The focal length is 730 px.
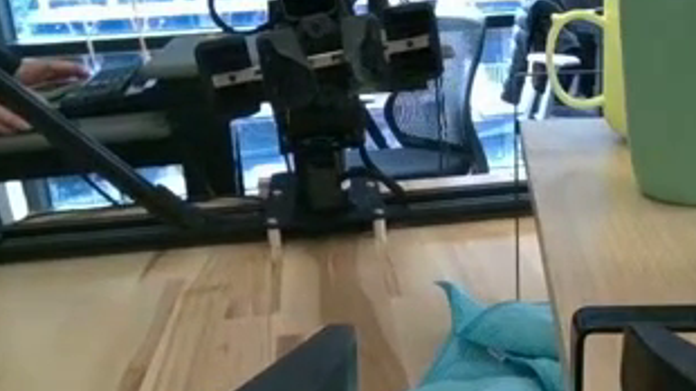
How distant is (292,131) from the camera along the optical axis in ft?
2.43

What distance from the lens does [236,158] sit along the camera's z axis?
116.1 cm

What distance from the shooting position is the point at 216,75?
23.78 inches

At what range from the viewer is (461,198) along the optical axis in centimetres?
82.8

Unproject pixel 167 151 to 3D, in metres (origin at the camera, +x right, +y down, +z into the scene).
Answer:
(-0.268, -0.065, 1.139)

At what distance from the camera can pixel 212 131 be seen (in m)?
1.14

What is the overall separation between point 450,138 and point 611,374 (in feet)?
9.77

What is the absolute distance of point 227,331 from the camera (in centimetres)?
57.5

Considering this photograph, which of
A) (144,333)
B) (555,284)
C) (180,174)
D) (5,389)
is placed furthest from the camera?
(180,174)

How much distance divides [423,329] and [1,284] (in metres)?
0.42

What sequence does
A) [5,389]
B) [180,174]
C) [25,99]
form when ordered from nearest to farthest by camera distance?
[5,389] → [25,99] → [180,174]

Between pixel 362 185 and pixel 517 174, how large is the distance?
21.4cm

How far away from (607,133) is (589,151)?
0.06 meters

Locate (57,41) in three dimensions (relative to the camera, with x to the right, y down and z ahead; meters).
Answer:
(-1.436, -0.763, 3.848)

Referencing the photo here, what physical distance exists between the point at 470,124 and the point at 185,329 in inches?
107.59

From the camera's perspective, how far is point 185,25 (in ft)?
12.40

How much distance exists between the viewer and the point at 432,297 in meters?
0.60

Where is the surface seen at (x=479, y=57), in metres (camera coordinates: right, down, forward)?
(0.632, -0.655, 3.459)

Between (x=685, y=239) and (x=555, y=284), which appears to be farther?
(x=685, y=239)

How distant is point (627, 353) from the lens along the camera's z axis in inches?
3.91

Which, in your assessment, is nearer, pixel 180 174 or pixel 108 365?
pixel 108 365

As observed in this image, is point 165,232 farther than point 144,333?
Yes

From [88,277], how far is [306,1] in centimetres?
33.3
